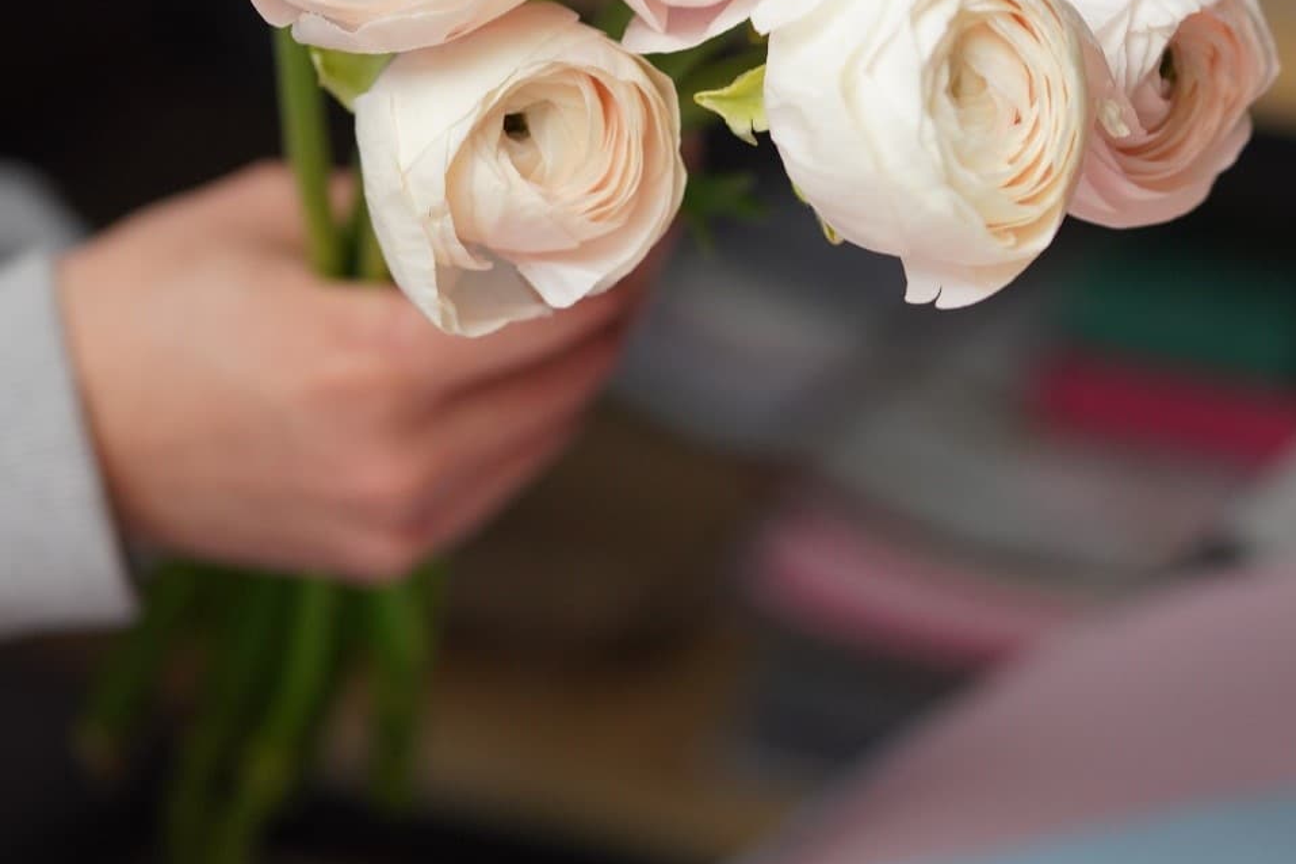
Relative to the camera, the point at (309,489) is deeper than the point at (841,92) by 22.9 cm.
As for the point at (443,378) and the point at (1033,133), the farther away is the point at (443,378).
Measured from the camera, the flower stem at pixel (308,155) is 79.4 cm away.
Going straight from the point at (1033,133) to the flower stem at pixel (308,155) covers 20.3 cm.
